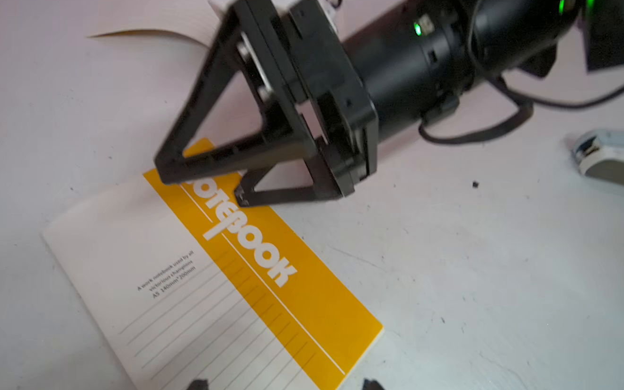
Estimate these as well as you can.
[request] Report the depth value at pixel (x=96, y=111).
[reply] roughly 263 millimeters
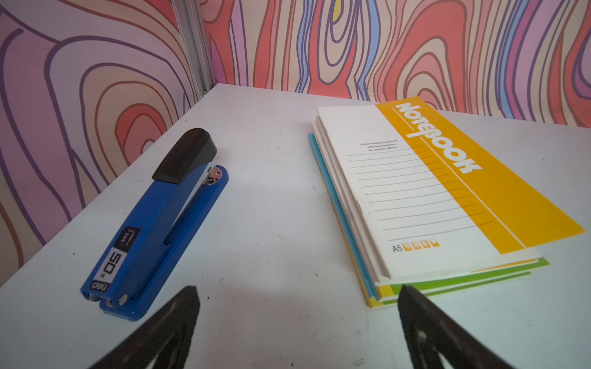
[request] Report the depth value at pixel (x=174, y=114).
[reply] roughly 389 millimeters
